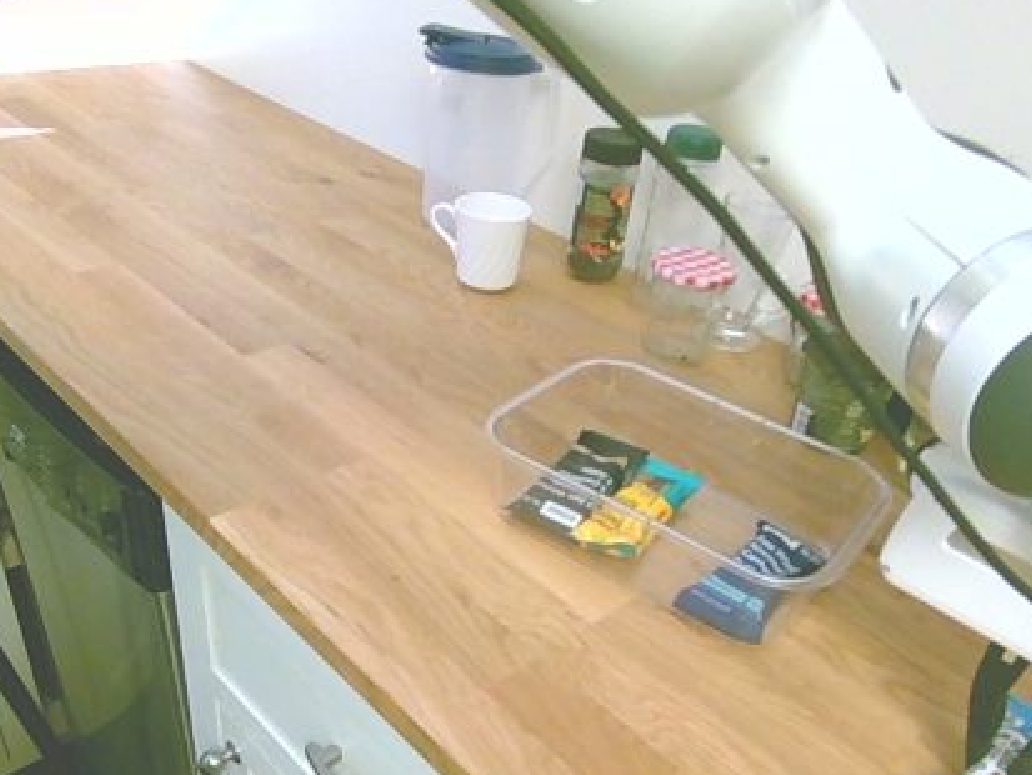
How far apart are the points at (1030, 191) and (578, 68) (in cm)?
22.4
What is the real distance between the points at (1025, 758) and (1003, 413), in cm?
26.8
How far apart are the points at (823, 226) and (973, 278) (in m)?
0.076
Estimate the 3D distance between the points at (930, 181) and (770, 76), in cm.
9.6
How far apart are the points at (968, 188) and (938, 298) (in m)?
0.059
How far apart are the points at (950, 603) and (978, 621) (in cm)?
1.5
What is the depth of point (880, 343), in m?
0.401
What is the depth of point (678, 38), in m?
0.238
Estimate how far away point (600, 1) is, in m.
0.232
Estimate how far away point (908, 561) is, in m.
0.517
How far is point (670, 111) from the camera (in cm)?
27.5
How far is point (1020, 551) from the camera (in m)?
0.468
